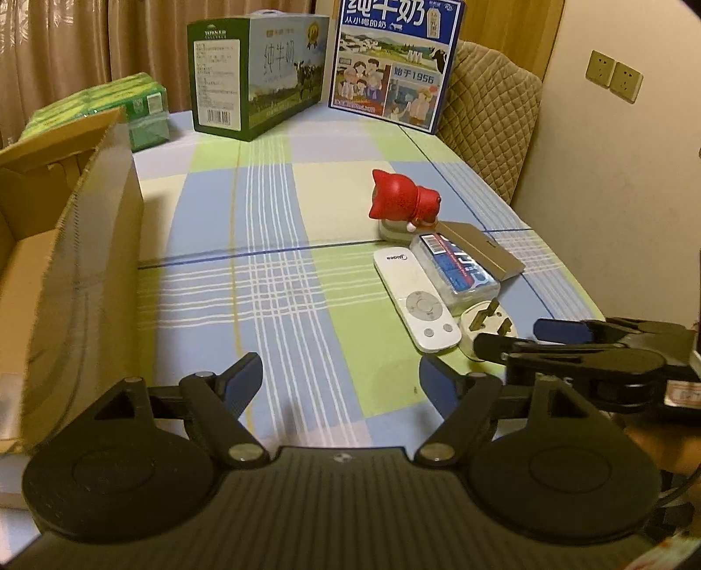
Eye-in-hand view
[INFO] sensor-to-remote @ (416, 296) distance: 271 millimetres.
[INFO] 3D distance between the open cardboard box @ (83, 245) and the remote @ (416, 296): 248 millimetres.
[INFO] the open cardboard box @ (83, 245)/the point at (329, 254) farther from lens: The point at (329, 254).
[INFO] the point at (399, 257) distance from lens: 305 millimetres.
